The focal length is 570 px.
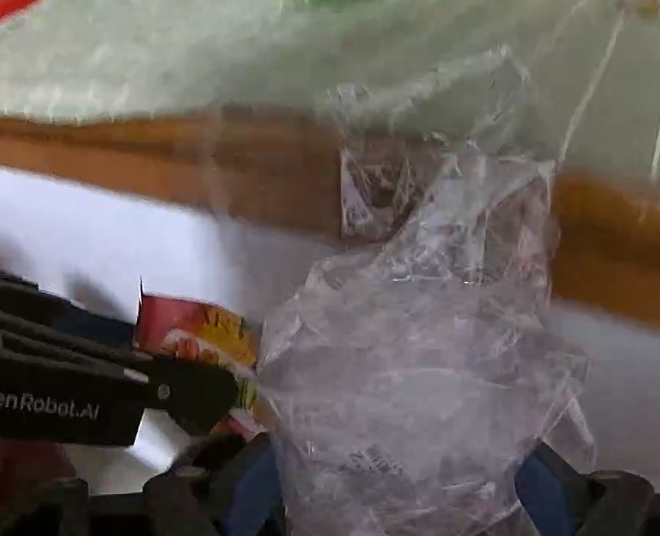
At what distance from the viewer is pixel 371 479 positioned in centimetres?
12.0

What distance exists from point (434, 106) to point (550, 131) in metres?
0.041

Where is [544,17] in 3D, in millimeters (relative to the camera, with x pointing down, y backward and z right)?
(-137, -269, 111)

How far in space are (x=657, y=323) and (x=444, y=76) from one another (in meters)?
0.124

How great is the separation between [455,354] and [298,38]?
0.685 feet

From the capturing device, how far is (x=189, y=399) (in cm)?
17.1

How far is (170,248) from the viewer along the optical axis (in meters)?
0.378

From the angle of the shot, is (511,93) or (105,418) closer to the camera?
(105,418)

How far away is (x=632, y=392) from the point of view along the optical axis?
0.245 m

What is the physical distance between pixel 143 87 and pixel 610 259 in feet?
0.719

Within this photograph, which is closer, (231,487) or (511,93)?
(231,487)

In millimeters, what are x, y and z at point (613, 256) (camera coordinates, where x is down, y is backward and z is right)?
(-5, -176, 96)

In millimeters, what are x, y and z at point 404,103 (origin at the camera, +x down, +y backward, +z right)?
(-57, -190, 25)

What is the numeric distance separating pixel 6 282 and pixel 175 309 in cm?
6.8

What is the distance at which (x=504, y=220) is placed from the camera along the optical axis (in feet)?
0.438

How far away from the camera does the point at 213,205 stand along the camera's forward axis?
0.952 ft

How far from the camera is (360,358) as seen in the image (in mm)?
130

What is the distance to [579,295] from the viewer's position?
0.199 m

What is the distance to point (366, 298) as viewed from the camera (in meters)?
0.134

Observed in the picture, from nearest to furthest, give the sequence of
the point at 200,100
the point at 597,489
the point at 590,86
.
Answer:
1. the point at 597,489
2. the point at 590,86
3. the point at 200,100

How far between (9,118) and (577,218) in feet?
1.072

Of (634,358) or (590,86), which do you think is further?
(634,358)

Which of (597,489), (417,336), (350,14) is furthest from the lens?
(350,14)
